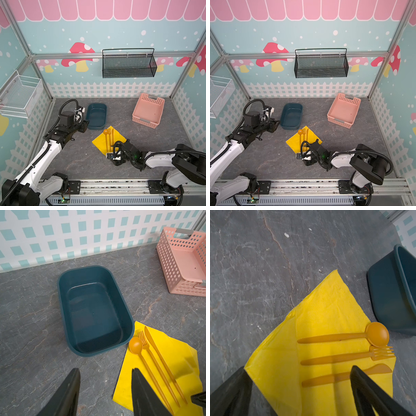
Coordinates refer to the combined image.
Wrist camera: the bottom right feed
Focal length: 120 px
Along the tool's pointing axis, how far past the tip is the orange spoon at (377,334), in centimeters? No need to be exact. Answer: The orange spoon at (377,334): 9 centimeters.
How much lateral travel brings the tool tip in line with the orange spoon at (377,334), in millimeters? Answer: It's 135 millimeters to the right.
